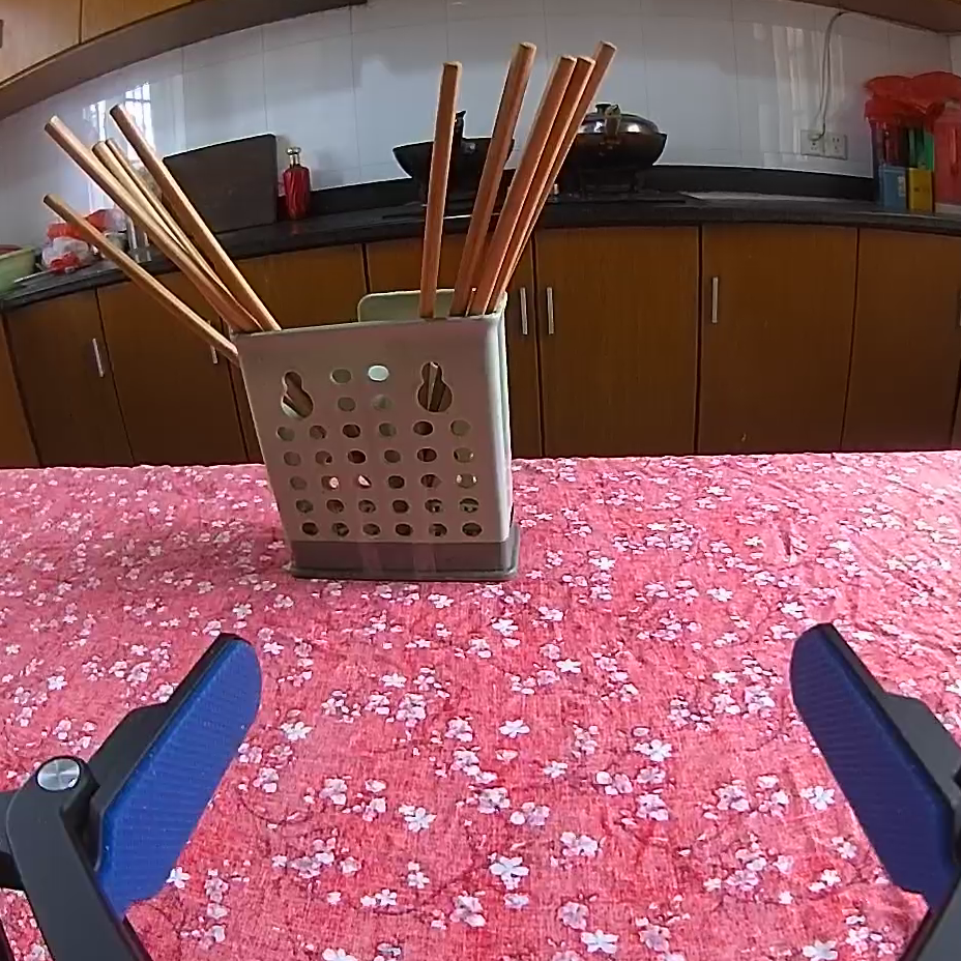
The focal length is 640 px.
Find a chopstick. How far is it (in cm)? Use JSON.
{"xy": [64, 211], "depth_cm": 24.6}
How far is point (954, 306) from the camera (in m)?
1.40
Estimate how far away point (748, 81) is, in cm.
168.3
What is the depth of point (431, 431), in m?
0.31
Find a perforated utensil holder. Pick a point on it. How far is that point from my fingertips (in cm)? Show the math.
Where the fingertips would meet: pixel (531, 629), depth ~ 12.9 cm
Perforated utensil holder: pixel (381, 417), depth ~ 30.1 cm
Ahead = object depth - fingertip depth = 30.1 - 12.9 = 17.2 cm
Right of the fingertips ~ -7.1 cm
Down from the fingertips ~ -5.3 cm
Total distance = sqrt(ahead**2 + right**2 + down**2) = sqrt(17.2**2 + (-7.1)**2 + (-5.3)**2) = 19.3 cm
